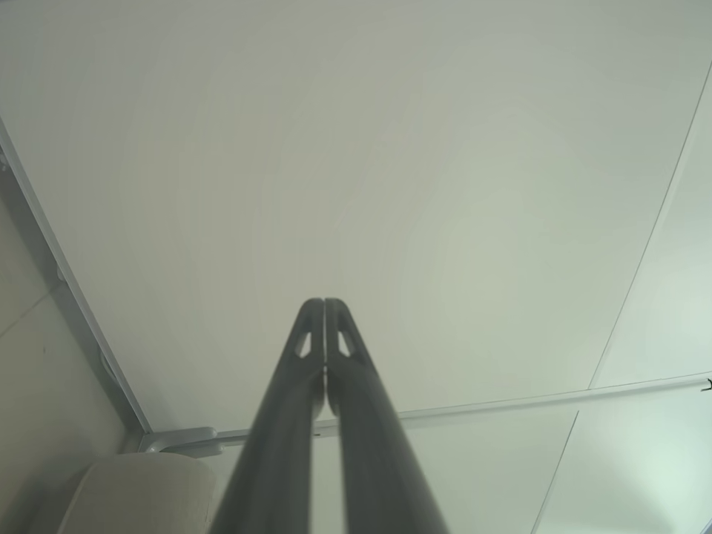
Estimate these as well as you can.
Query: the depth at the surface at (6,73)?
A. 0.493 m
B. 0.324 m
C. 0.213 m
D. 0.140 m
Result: A. 0.493 m
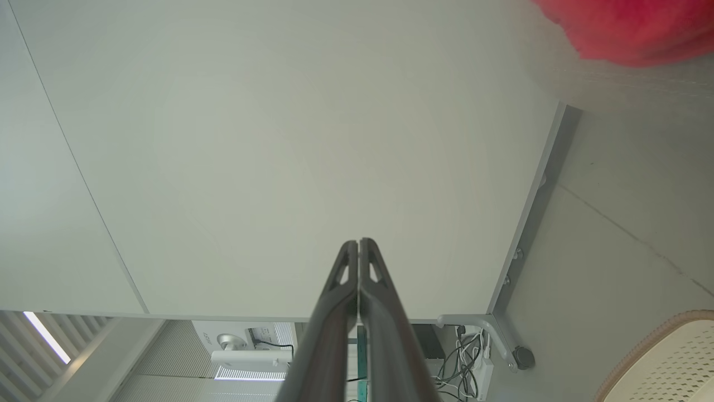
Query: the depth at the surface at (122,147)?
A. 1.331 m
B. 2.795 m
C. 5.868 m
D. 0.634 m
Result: D. 0.634 m
